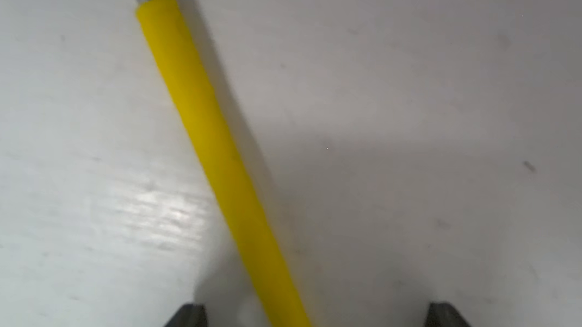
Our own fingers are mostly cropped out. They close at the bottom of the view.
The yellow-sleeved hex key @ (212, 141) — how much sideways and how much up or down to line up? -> left: 2.2 centimeters and up: 4.5 centimeters
